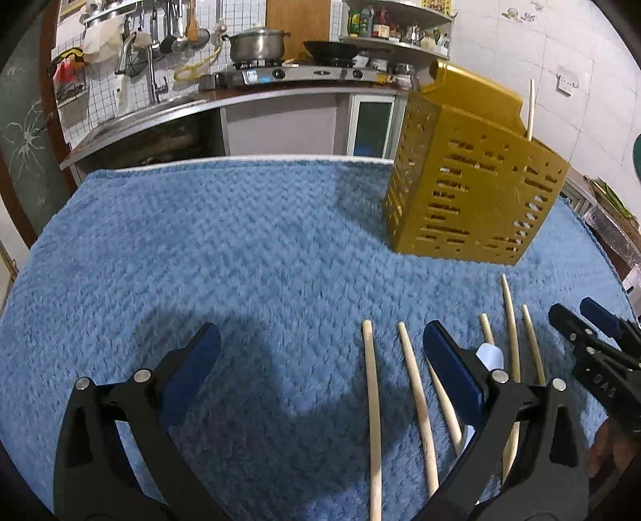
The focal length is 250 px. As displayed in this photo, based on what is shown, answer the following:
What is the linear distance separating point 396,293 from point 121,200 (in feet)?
1.109

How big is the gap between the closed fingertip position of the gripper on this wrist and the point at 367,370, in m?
0.044

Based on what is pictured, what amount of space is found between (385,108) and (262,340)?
130.1 cm

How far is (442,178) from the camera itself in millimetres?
153

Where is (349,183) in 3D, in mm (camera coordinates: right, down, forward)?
(34, -84, 280)

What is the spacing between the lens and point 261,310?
159mm

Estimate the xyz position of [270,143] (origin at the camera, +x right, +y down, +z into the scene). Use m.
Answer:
(-0.208, -0.473, 0.954)

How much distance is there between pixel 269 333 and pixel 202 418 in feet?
0.230

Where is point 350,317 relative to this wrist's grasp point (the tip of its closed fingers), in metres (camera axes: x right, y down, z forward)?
(0.021, 0.006, 0.030)

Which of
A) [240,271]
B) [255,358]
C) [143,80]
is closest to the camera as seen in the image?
[255,358]

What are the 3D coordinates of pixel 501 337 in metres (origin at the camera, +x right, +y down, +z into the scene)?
(0.144, 0.064, 0.149)

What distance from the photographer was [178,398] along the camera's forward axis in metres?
0.065

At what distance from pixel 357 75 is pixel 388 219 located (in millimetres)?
1101

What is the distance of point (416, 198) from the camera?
0.167 m

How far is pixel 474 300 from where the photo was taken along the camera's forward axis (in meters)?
0.174

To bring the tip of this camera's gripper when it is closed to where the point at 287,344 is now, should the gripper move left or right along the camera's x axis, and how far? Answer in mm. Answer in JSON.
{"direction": "left", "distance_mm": 20}

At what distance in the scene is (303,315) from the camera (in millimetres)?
160

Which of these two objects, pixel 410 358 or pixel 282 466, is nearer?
pixel 282 466

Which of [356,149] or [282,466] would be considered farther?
[356,149]

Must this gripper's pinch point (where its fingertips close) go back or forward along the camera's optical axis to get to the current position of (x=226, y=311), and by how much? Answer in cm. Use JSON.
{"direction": "forward", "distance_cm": 2.6}

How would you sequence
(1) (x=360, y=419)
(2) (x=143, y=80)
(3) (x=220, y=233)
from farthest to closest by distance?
(2) (x=143, y=80) > (3) (x=220, y=233) > (1) (x=360, y=419)

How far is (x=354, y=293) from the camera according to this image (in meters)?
0.175

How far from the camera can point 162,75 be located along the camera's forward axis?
775 millimetres

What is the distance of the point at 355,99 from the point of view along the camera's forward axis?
37.99 inches

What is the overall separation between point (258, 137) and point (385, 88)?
2.292 feet

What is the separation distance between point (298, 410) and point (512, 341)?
6.50 inches

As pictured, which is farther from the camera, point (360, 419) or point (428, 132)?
point (428, 132)
